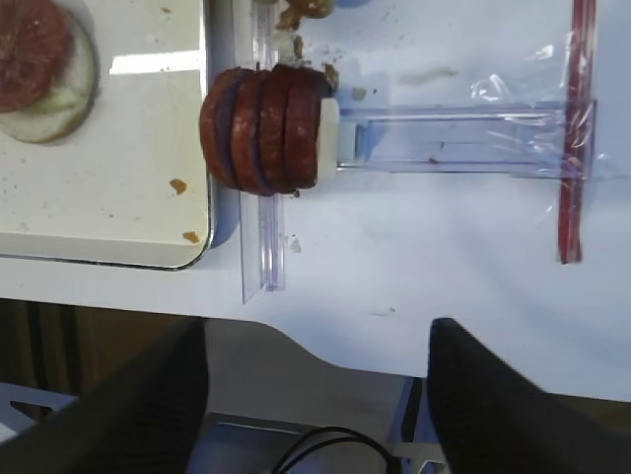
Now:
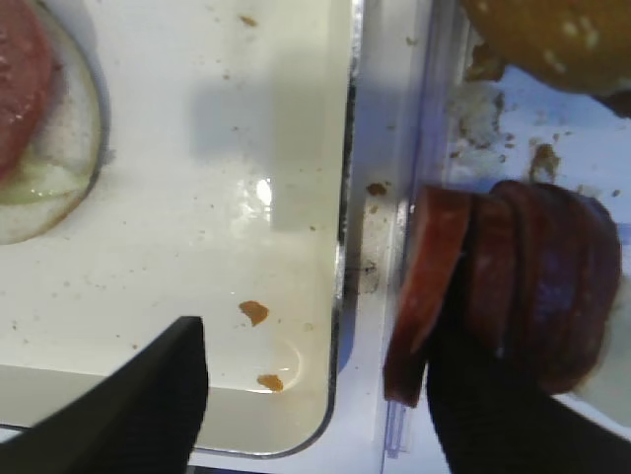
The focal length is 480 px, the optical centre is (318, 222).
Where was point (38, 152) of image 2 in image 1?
[58, 81]
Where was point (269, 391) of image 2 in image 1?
[190, 243]
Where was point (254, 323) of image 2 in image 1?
[178, 193]
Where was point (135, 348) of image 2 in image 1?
[111, 217]
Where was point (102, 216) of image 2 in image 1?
[94, 129]
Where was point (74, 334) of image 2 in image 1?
[78, 209]
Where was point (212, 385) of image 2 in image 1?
[156, 242]
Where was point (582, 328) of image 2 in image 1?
[293, 124]
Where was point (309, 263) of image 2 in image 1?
hidden
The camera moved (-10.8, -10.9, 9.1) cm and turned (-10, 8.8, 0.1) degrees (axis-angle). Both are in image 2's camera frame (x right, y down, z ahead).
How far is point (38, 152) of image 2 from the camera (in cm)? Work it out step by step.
Same point in image 1: (58, 81)
Lens distortion: small
Corrected for the turn = (58, 81) rotated by (10, -8.8, -0.1) degrees = (-73, -37)
Shift in y = -37 - 152 = -189 px
Pixels from centre = -37 - 222 = -259 px
Depth = (focal length * move down - pixels from centre * move ahead) / shift = (480 * (-10.9) - (-259) * 9.1) / (-189) = (-5232 - (-2356.9)) / (-189) = -2875.1 / (-189) = 15.2 cm
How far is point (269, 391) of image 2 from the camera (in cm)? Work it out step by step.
Same point in image 1: (190, 243)
Lens distortion: small
Corrected for the turn = (190, 243) rotated by (10, -8.8, -0.1) degrees = (105, 158)
Shift in y = 158 - 391 = -233 px
Pixels from centre = 158 - 222 = -64 px
Depth = (focal length * move down - pixels from centre * move ahead) / shift = (480 * (-10.9) - (-64) * 9.1) / (-233) = (-5232 - (-582.4)) / (-233) = -4649.6 / (-233) = 20.0 cm
